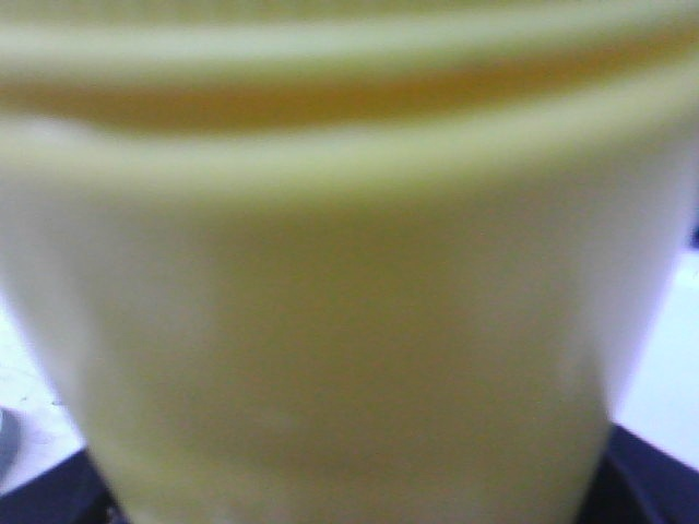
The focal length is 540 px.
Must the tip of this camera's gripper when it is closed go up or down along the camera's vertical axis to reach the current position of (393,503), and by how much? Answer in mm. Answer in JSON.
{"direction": "down", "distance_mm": 24}

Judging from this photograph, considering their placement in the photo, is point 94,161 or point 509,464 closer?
point 509,464

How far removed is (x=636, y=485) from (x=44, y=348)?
0.674 ft

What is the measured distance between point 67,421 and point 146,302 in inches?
3.63

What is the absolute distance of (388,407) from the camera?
14.5cm

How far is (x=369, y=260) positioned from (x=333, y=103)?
0.12 metres

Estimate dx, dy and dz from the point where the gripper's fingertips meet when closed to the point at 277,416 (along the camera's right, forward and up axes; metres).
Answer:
(-0.021, 0.023, -0.011)

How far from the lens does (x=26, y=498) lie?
0.203ft

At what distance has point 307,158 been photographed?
231 millimetres

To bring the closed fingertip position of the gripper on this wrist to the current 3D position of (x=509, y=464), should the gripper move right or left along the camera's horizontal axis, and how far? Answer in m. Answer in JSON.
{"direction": "right", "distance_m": 0.020}

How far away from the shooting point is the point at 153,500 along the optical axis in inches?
2.61

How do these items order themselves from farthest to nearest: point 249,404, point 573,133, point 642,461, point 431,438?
point 573,133 → point 431,438 → point 249,404 → point 642,461

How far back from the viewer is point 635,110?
10.35 inches

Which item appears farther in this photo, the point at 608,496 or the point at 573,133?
the point at 573,133

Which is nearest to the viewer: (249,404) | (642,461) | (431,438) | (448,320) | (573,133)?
(642,461)

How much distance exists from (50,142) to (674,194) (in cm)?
29.6

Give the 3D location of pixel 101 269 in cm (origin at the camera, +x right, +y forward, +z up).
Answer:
(-8.6, 19.0, -0.7)

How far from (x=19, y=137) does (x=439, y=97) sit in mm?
190

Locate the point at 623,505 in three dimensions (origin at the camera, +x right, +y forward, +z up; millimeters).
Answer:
(32, 62, -29)

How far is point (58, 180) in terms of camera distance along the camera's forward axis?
0.726 ft

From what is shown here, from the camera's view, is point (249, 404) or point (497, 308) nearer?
point (249, 404)

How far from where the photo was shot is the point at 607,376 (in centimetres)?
24.4

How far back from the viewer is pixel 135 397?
4.25 inches

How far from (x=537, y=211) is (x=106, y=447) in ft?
0.57

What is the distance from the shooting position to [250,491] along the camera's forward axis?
85 millimetres

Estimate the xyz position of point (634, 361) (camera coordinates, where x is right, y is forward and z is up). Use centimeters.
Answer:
(12.8, 24.1, -5.0)

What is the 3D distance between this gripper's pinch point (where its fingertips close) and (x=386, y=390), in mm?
33
